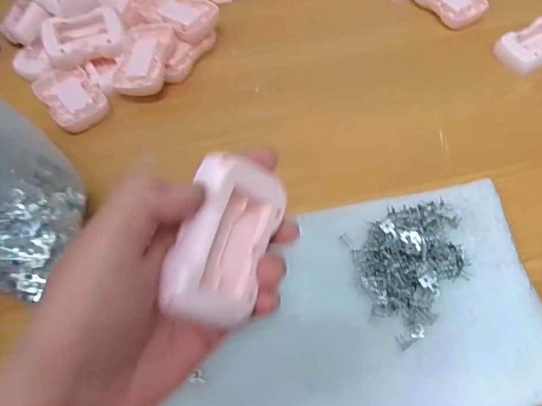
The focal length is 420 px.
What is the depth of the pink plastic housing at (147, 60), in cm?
46.0
